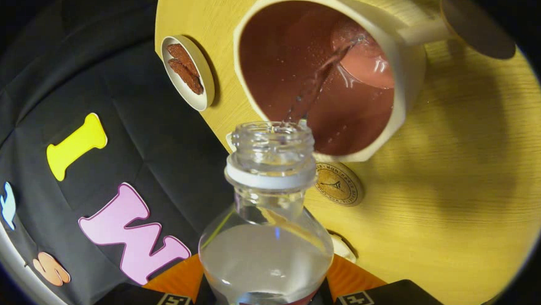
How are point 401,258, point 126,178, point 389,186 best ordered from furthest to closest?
point 126,178, point 401,258, point 389,186

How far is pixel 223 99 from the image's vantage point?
1.273 ft

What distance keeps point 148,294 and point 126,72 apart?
877mm

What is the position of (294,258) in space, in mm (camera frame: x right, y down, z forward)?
(10, 50, 72)

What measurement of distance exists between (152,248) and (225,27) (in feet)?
2.33

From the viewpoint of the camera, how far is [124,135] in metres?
0.56

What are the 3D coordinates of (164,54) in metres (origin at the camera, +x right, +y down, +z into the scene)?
(-0.264, -0.293, 0.402)

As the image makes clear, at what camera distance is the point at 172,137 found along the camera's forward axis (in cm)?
61.9

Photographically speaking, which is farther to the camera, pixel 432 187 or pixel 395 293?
pixel 432 187

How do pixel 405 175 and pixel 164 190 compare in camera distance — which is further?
pixel 164 190

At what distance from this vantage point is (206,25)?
25.3cm

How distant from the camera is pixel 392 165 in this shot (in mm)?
190

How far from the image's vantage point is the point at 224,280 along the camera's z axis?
0.07 m

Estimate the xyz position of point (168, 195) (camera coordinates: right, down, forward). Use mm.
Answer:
(-328, 152, 574)

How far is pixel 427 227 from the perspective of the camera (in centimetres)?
18.5

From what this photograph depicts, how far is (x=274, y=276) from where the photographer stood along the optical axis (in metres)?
0.07

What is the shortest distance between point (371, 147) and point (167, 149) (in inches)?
25.35

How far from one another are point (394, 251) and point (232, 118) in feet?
1.44

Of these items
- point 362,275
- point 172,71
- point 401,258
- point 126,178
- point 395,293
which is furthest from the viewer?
point 126,178

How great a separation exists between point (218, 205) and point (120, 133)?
45.4 cm

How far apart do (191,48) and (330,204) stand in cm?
40.4

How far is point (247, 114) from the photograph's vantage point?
0.36m

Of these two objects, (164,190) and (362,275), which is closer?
(362,275)
